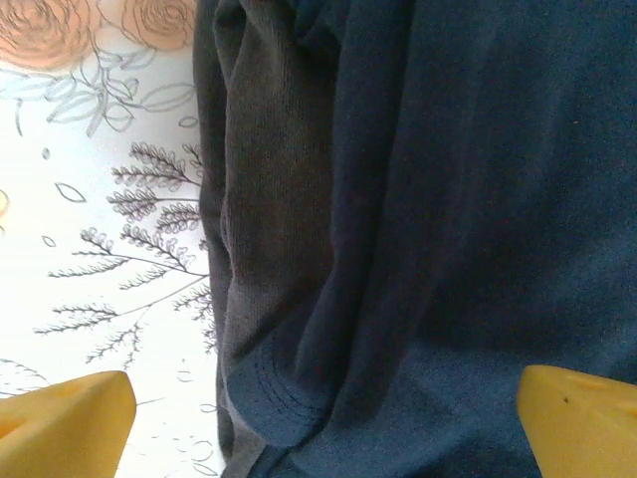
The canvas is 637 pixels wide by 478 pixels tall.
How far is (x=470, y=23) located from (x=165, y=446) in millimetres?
161

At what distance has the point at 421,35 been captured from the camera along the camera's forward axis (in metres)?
0.078

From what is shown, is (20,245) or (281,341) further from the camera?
(20,245)

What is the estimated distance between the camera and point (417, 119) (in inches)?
3.15

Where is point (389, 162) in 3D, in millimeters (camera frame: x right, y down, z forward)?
(15, -16, 83)

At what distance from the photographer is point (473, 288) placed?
9.8cm

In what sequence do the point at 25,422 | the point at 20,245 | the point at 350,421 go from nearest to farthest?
the point at 25,422
the point at 350,421
the point at 20,245

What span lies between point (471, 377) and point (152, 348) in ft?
0.354

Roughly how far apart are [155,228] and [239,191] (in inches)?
2.00

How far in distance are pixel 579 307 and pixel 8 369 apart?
6.79 inches

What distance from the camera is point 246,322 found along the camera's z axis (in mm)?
108

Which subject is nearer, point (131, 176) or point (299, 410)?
point (299, 410)

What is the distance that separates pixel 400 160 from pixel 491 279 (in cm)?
4.0

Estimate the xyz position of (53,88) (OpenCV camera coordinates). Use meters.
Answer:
(-0.091, -0.051, 0.131)

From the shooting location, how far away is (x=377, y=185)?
0.085 m

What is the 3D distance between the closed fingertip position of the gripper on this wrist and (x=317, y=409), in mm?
7

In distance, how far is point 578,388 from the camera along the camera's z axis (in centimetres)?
7.7

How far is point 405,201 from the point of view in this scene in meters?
0.082

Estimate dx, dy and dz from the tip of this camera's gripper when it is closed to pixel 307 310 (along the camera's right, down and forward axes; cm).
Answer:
(-0.5, -1.7, 0.6)

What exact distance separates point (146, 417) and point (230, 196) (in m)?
0.090

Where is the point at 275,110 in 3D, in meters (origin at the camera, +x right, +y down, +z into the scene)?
(-0.012, -0.034, 0.102)

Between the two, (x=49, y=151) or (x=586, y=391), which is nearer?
(x=586, y=391)

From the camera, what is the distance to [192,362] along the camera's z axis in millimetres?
145

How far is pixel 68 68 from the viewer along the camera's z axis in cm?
13.2

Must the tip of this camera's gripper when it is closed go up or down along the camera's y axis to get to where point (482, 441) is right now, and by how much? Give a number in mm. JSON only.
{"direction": "down", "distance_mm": 24}

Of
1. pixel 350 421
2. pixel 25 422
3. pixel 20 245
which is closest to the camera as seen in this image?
pixel 25 422

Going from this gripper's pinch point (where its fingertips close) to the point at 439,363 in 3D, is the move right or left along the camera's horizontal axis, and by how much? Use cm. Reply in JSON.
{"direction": "right", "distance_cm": 2.9}
